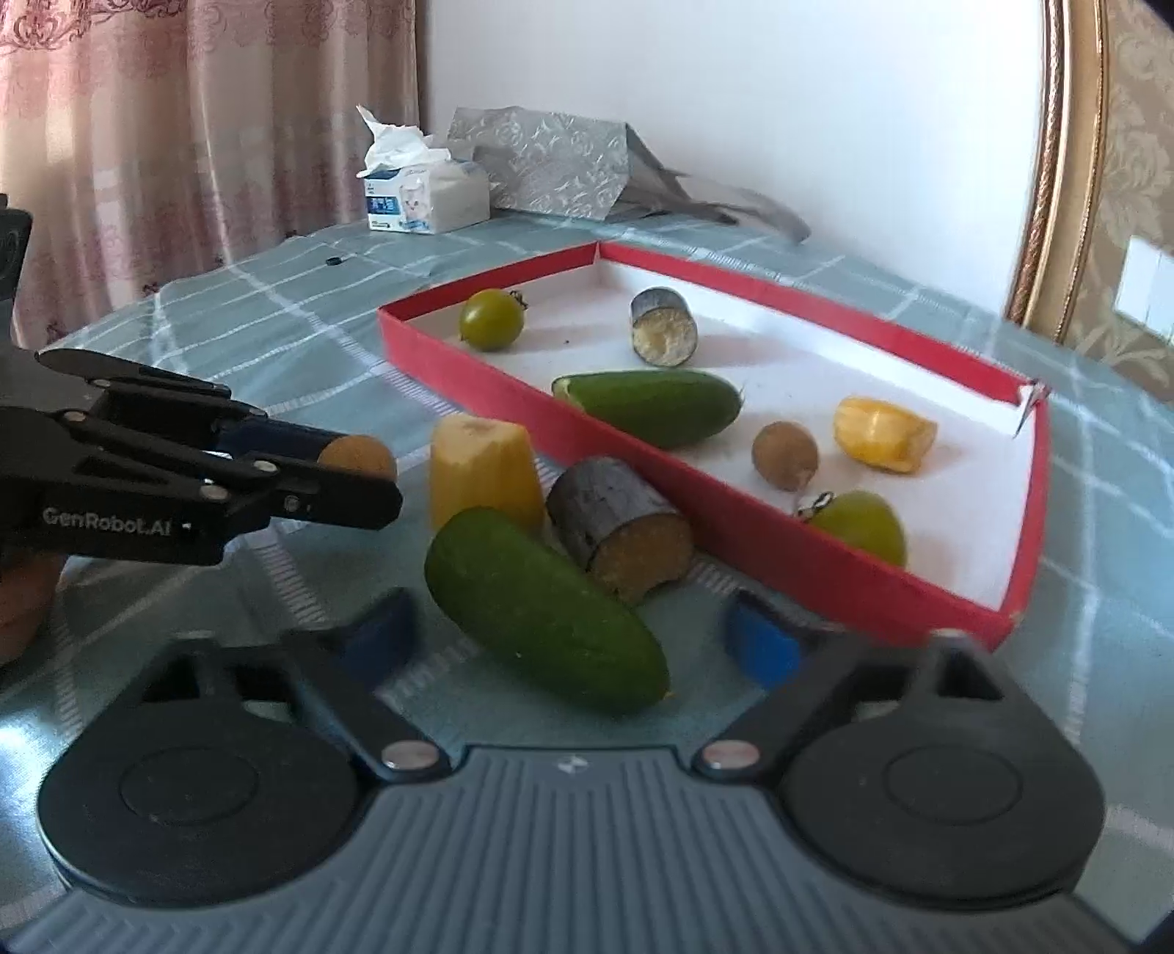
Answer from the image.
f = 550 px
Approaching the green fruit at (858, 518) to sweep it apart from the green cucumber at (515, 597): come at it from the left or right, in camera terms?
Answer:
left
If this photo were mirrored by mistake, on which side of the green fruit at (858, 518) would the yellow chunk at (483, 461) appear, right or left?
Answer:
right
